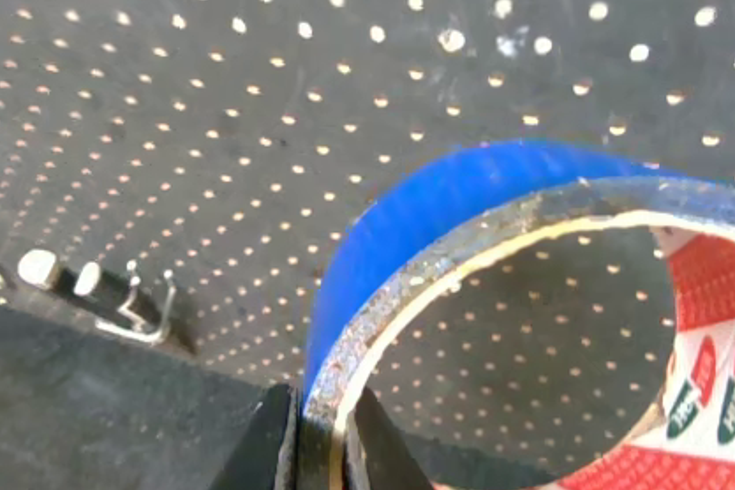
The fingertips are 12 inches off the shelf.
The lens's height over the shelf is 15 inches.
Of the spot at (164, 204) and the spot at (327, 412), the spot at (327, 412) is higher.
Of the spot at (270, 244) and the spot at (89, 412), the spot at (270, 244) is higher.
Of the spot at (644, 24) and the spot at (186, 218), the spot at (644, 24) is higher.
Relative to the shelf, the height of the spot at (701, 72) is 11 inches.
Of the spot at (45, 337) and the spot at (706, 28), the spot at (706, 28) is higher.
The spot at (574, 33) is 11 inches above the shelf.
